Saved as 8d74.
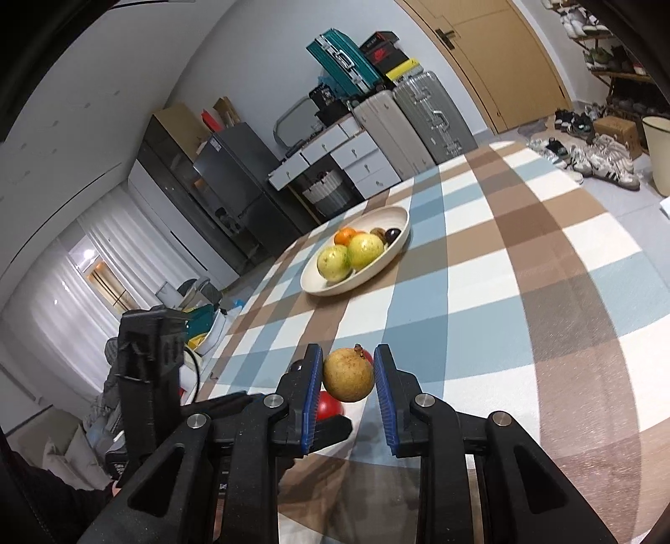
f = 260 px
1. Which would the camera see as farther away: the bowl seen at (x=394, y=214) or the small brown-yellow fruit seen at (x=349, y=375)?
The bowl.
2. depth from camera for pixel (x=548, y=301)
15 cm.
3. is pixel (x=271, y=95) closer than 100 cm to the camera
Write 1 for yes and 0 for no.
0
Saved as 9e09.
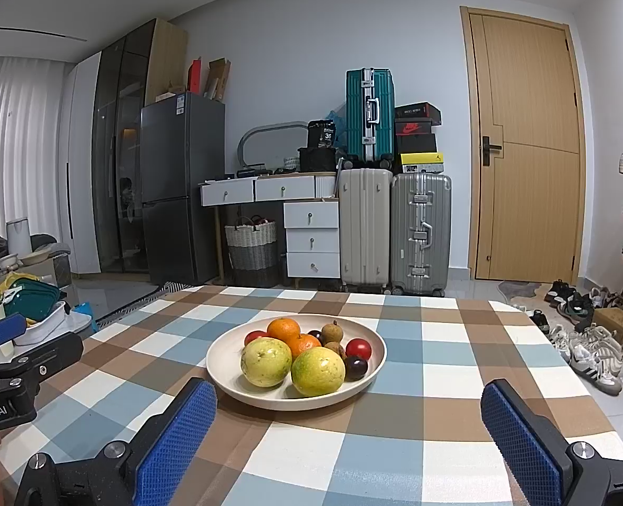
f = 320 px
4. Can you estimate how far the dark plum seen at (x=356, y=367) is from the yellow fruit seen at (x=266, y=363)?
9 cm.
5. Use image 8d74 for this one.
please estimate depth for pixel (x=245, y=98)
195 cm.
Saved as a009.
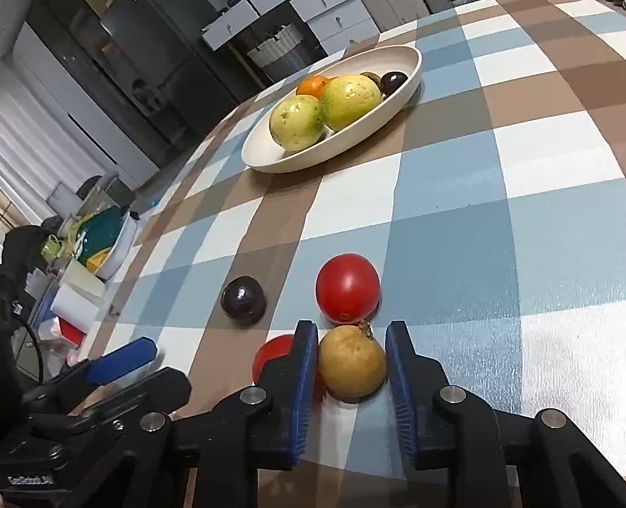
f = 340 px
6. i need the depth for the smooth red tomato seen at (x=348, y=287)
15 cm.
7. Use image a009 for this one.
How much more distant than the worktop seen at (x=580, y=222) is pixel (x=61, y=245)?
113 cm.
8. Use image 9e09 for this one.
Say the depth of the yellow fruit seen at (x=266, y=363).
29 cm.
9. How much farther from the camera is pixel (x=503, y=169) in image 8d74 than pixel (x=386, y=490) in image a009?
23 cm.
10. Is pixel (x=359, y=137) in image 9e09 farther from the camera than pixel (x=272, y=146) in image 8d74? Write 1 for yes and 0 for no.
0
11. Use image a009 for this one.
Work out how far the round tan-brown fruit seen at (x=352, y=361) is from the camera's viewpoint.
12 cm.
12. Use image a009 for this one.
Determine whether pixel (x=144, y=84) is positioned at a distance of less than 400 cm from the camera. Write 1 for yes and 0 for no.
1
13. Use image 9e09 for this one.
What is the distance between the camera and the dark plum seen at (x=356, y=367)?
31 cm.
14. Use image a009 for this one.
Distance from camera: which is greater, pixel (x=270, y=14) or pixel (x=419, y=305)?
Pixel (x=270, y=14).
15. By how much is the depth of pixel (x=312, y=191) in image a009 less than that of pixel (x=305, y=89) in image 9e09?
206 cm.
